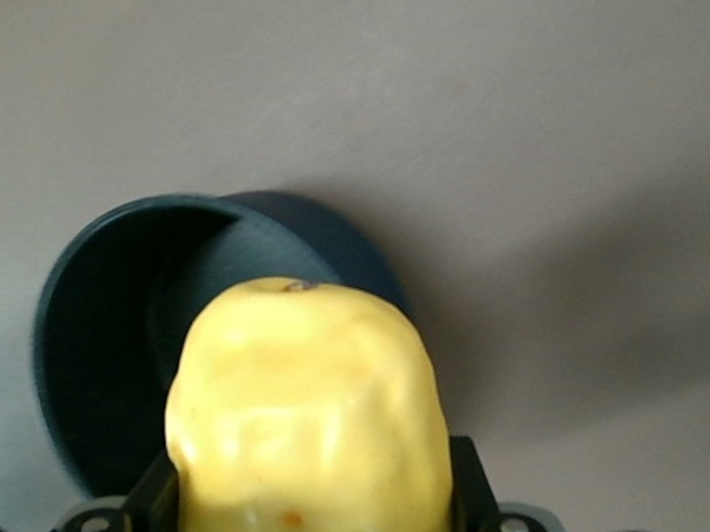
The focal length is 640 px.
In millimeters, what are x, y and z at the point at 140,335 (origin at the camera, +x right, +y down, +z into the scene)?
(-118, 38, 358)

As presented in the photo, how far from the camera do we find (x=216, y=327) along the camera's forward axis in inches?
5.19

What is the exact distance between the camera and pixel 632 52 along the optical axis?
0.901 feet

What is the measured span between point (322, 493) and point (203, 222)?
9.53 inches

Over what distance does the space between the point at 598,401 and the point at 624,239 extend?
8.0cm

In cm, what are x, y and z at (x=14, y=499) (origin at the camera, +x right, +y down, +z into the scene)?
(-22.7, 15.5, 43.7)

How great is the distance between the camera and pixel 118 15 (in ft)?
1.155

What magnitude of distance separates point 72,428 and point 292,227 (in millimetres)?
143

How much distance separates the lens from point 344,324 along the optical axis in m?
0.128

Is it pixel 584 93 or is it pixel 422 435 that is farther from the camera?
pixel 584 93

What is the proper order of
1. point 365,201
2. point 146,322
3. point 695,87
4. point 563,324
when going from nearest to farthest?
1. point 695,87
2. point 563,324
3. point 365,201
4. point 146,322

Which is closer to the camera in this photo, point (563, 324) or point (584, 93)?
point (584, 93)

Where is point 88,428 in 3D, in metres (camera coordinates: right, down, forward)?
(-0.127, 0.077, 0.311)

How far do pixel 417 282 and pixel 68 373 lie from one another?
173 millimetres

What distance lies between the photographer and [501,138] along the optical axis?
300 mm

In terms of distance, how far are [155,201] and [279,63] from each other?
0.109m

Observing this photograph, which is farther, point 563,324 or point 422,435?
point 563,324

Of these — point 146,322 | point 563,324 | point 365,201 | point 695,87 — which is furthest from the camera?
point 146,322

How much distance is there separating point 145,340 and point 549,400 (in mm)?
219

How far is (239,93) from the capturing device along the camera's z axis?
33.9cm

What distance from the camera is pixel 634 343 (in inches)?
11.72

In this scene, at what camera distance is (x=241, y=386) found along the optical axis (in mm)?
124

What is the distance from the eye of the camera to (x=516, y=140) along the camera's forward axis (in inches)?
11.73
